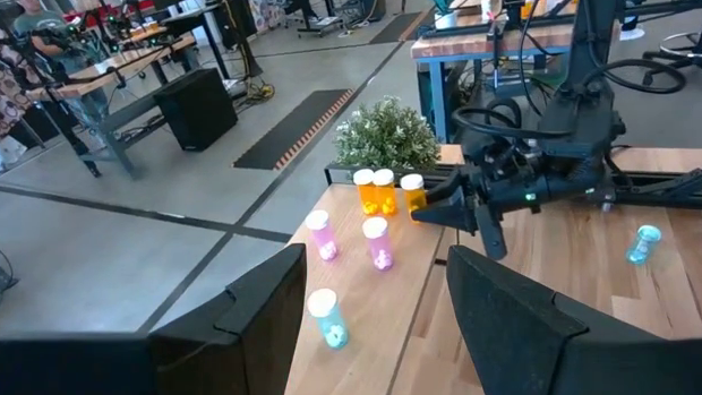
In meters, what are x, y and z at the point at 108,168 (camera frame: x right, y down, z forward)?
(-2.306, -0.280, 3.447)

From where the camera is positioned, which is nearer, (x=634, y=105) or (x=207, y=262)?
(x=207, y=262)

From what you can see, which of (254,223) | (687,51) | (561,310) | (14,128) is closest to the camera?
(561,310)

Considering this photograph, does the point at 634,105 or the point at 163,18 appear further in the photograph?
the point at 163,18

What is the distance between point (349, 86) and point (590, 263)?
355.7 cm

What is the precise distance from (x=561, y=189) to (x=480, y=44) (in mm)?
1335

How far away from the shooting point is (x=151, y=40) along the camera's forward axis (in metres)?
3.493

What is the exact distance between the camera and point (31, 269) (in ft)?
7.779

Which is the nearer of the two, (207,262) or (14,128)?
(207,262)

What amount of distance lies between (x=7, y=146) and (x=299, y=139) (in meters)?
3.232

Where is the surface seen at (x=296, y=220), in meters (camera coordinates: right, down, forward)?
(-0.331, 0.136, 2.212)

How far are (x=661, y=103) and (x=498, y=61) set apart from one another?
171.1cm

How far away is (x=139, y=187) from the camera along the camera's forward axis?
2992 millimetres

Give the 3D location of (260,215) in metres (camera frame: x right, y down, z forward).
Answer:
(-0.573, 0.115, 2.334)

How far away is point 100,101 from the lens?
3.005 meters

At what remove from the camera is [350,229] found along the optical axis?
49.1cm

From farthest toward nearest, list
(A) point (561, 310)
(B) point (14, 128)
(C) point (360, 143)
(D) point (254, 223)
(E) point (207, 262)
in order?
(B) point (14, 128)
(D) point (254, 223)
(E) point (207, 262)
(C) point (360, 143)
(A) point (561, 310)

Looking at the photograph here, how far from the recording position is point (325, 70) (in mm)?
4407

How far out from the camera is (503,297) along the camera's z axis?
0.078 meters

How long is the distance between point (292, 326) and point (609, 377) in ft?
0.208

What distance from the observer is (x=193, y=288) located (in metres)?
1.917

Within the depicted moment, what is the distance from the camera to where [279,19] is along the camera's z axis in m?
6.197

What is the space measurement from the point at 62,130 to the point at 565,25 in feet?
12.732
